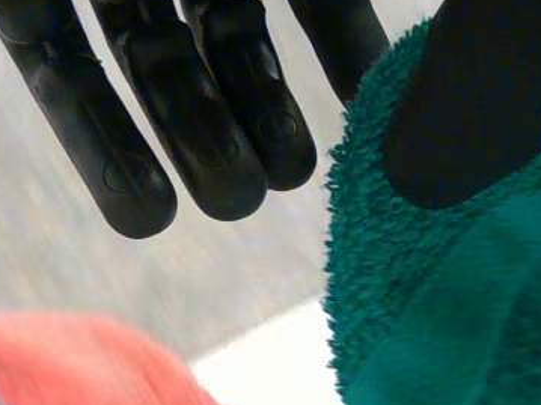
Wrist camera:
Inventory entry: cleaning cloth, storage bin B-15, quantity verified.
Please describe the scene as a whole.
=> Several black, rounded robotic fingers extend from the top of the view, and a teal cloth with a fuzzy texture occupies the right side. A blurred coral-pink object appears in the lower left corner. The background is a pale, mottled grey surface with a bright white area near the bottom.
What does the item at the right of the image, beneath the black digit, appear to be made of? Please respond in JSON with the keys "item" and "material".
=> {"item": "teal cloth", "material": "fuzzy, textile-like fabric"}
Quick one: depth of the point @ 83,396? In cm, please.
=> That's 26.0 cm.
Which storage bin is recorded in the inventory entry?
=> Bin B-15
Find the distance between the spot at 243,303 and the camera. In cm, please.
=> The spot at 243,303 sits about 61.6 cm away.
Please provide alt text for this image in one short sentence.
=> Black robotic fingers hold a fuzzy teal cloth above a pale surface, with a coral-pink object in the corner.
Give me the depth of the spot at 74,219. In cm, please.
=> About 56.4 cm from the camera.
